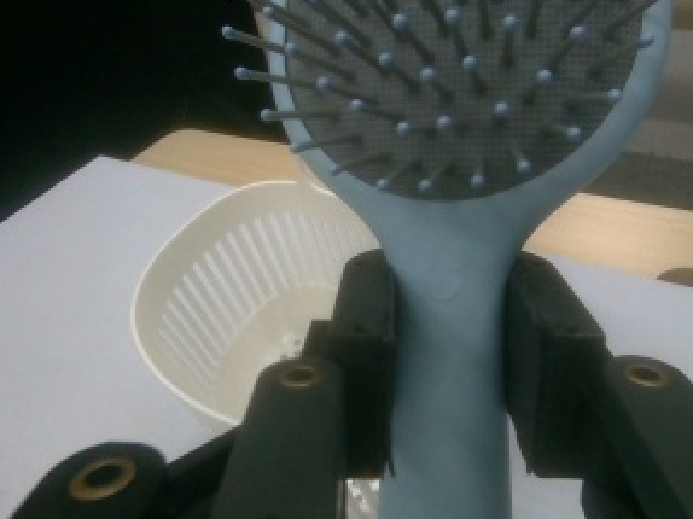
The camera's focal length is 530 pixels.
* **Distance (the spot at (566, 319), the spot at (539, 15)) (centimeters):** 4.5
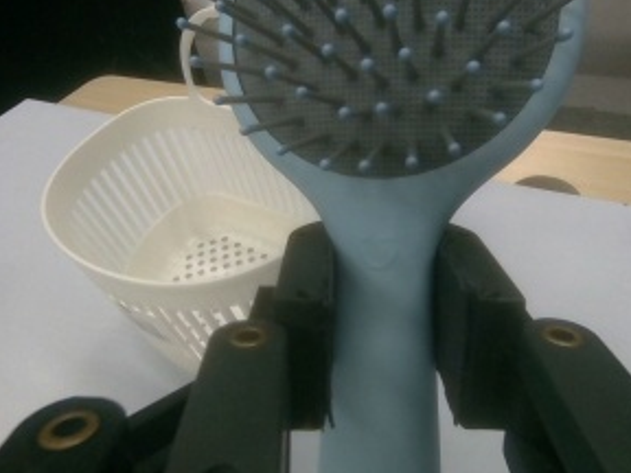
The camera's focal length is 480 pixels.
* **Distance (the spot at (143, 463), the spot at (526, 342)) (centimeters):** 5.5
